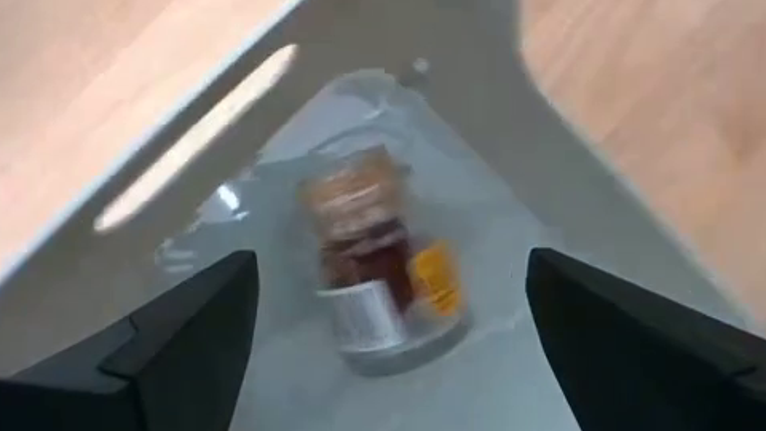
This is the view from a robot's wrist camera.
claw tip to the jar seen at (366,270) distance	41 mm.
